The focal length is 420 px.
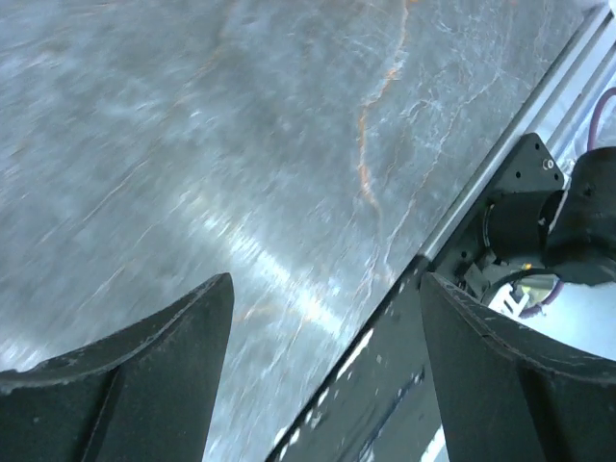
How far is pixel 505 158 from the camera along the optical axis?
0.380m

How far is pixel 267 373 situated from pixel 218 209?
117mm

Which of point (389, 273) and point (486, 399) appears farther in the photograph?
point (389, 273)

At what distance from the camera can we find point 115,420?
69 millimetres

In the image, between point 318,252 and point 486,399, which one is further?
point 318,252

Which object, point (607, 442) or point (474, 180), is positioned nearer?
point (607, 442)

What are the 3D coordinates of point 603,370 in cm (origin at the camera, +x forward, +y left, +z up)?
(6.3, -4.7, -2.2)

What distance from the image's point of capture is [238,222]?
0.918 ft

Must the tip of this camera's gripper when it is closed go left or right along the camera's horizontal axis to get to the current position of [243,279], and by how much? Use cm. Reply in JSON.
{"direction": "left", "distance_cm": 5.0}

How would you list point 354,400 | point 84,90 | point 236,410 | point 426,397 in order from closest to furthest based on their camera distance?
point 84,90 → point 236,410 → point 354,400 → point 426,397

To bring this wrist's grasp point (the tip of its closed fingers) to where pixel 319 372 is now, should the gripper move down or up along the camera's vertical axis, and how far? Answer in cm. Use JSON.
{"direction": "down", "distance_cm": 8.4}

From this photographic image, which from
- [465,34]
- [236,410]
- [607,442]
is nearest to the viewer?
[607,442]

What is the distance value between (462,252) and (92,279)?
0.278 meters

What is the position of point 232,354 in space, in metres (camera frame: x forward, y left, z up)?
(0.279, 0.050, -0.082)

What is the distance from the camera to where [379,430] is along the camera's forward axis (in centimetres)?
32.3

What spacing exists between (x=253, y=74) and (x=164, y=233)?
12.1 centimetres

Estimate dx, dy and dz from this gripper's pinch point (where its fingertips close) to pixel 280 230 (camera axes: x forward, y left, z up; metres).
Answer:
(0.143, 0.025, 0.019)

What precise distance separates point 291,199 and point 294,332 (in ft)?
0.308

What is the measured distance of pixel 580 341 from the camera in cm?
42.5

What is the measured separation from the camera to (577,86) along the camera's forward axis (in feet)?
1.393

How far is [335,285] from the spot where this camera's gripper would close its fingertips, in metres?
0.162

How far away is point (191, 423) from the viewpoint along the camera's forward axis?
10.5 centimetres

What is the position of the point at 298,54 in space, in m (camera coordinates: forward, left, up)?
(0.297, 0.006, 0.126)

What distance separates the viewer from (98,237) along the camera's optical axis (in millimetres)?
247

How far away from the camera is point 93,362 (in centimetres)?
7.7

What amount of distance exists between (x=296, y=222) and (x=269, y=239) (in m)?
0.023

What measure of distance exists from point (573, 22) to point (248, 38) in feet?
1.197
